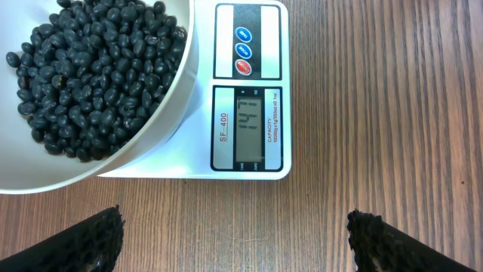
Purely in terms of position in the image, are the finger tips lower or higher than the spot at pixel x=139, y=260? Higher.
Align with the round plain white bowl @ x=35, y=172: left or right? Left.
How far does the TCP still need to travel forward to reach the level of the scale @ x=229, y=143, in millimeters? 99mm.
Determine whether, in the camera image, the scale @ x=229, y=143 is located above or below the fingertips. Above.
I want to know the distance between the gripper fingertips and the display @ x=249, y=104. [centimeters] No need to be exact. 12cm.
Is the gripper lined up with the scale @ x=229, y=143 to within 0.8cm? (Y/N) N.
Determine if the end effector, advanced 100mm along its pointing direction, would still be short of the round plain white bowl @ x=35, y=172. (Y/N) N.
